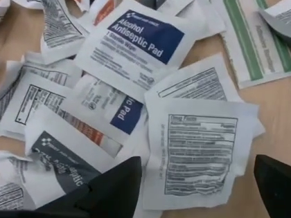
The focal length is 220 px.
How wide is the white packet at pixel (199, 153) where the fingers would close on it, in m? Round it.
around 0.05 metres
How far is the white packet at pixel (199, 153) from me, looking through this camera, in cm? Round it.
around 11 centimetres
